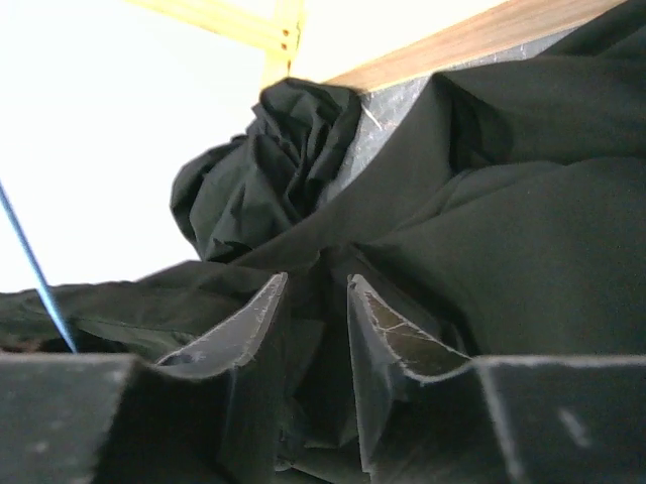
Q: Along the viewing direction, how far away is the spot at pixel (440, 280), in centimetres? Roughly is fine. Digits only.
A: 23
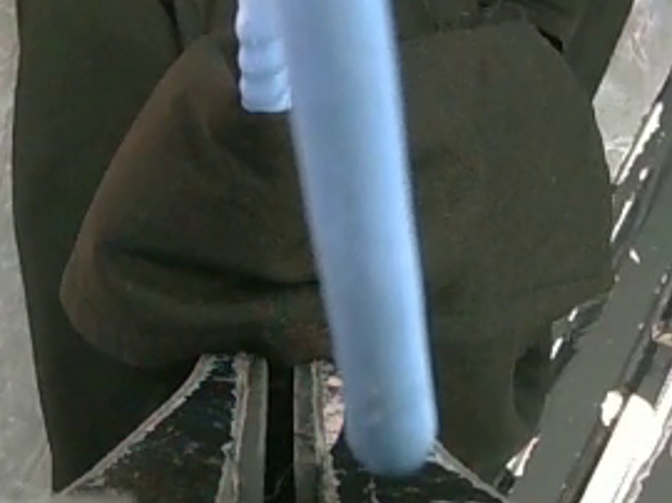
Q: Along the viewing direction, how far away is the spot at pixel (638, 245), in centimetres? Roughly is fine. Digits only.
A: 45
